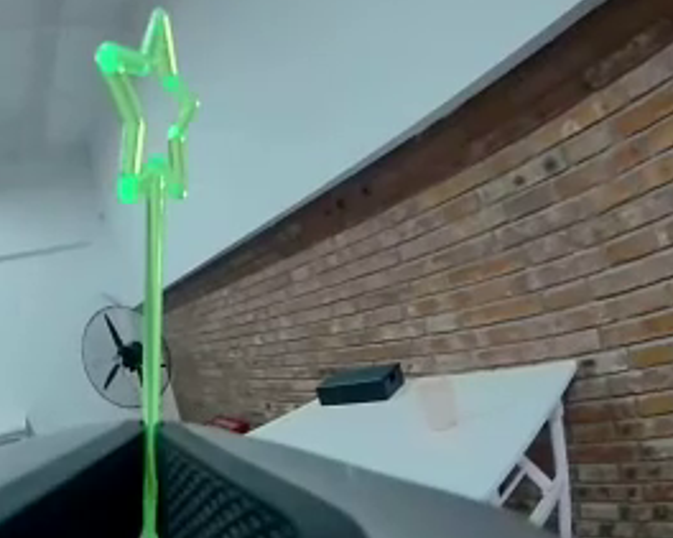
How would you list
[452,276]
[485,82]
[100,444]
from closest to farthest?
[100,444] → [485,82] → [452,276]

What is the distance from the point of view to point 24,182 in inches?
99.53

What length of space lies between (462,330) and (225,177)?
1.074 m

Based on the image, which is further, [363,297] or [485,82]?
[363,297]

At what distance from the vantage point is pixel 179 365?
275.9cm

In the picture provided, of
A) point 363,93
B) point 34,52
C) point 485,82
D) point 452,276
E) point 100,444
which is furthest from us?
point 34,52

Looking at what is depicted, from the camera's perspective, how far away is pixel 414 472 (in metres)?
0.733

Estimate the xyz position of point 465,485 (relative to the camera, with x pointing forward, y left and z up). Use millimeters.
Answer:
(641, -231, -344)

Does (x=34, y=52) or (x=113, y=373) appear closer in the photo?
(x=34, y=52)

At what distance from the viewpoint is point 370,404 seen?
122.1 cm

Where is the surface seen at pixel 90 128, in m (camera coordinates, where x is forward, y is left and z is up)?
(2.703, 2.021, 1.243)

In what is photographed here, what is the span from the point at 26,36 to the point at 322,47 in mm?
1982

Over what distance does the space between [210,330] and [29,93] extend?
2.197m

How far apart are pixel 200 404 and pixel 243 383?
29.42 inches

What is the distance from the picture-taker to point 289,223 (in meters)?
1.608

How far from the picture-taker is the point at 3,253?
231.7cm

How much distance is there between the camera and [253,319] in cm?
194.0

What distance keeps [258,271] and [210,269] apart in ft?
1.534

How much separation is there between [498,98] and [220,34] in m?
1.063

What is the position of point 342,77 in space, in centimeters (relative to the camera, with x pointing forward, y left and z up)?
(108.9, -4.8, 54.2)

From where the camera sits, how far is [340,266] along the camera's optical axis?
4.852 ft

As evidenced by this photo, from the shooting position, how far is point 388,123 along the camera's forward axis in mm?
1045

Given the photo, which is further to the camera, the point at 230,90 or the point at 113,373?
the point at 113,373
